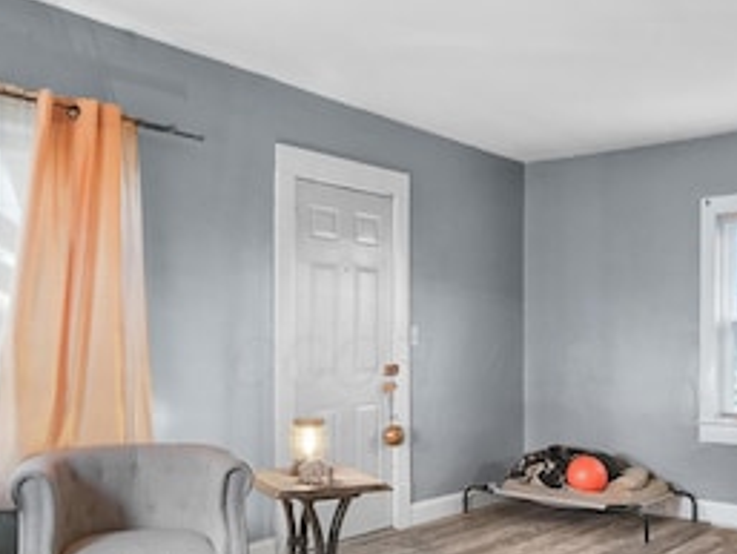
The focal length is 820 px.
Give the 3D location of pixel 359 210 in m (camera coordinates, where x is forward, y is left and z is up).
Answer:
(5.05, 0.04, 0.38)

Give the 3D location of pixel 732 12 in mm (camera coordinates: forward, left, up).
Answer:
(3528, -1548, 1102)

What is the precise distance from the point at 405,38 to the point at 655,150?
251 cm

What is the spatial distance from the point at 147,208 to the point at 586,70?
90.4 inches

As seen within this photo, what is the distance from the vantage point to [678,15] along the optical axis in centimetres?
358

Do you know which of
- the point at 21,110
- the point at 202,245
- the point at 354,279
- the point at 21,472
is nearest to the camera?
the point at 21,472

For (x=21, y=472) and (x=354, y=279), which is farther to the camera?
(x=354, y=279)

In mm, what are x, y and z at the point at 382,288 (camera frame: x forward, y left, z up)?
(5158, -99, -90)

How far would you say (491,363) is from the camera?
594 cm

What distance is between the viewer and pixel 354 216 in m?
5.00

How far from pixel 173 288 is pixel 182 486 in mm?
1084

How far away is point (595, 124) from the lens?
5.29 meters

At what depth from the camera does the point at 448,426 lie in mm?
5544

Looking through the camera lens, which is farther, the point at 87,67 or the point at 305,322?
the point at 305,322

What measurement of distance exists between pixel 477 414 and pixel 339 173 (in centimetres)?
205

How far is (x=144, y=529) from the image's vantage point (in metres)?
3.22

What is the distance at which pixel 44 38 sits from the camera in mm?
3664

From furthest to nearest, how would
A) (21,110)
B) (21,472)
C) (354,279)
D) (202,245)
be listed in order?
(354,279) > (202,245) > (21,110) > (21,472)

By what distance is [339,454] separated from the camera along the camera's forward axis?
481 centimetres

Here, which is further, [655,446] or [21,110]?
[655,446]

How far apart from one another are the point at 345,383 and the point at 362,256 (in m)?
0.78

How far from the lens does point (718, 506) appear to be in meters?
5.16

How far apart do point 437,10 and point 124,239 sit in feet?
5.50
